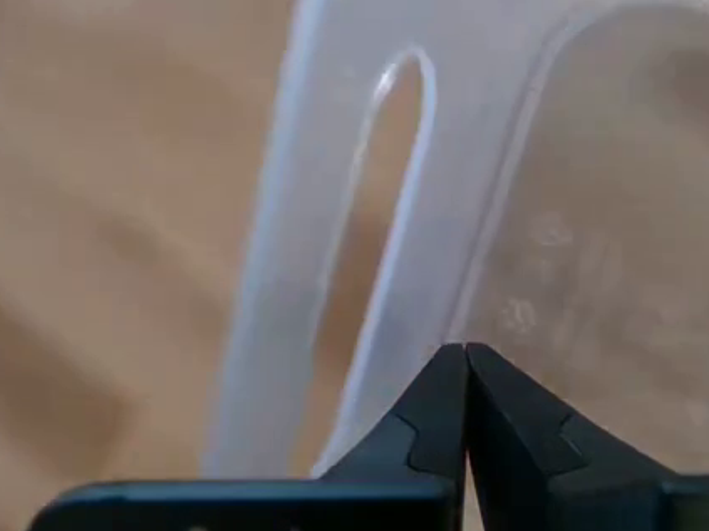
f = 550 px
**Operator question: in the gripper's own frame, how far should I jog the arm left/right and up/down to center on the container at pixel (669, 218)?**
Right: 43 mm and up: 27 mm

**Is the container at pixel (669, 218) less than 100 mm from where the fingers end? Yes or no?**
Yes

